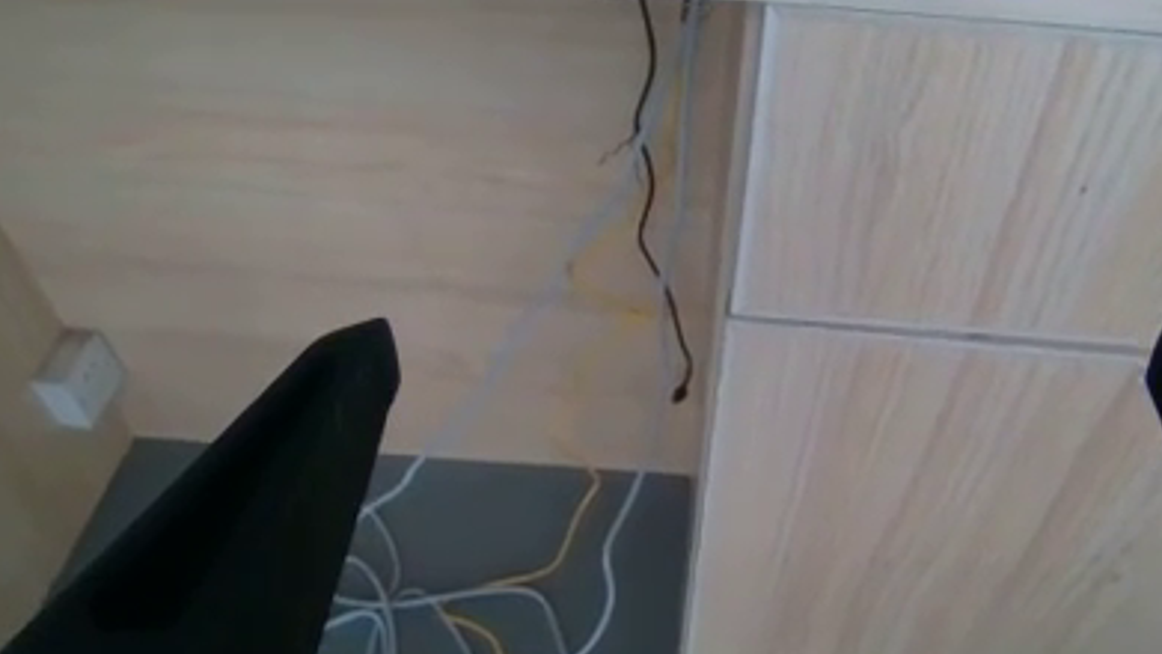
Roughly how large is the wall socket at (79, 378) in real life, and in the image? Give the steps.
Physical span ≈ 10.2 cm
Edges: (54, 421), (103, 340)
Apparent span = √((103 − 54)² + (421 − 340)²) = 95 px
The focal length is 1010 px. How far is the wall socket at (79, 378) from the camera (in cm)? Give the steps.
Depth = focal length × physical span / apparent span = 1010 × 10.2 / 95 = 108.4 cm
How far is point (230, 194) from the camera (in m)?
0.98
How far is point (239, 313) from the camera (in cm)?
110.7
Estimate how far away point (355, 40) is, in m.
0.85
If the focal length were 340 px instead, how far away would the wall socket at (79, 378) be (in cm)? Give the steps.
Depth = focal length × physical span / apparent span = 340 × 10.2 / 95 = 36.5 cm
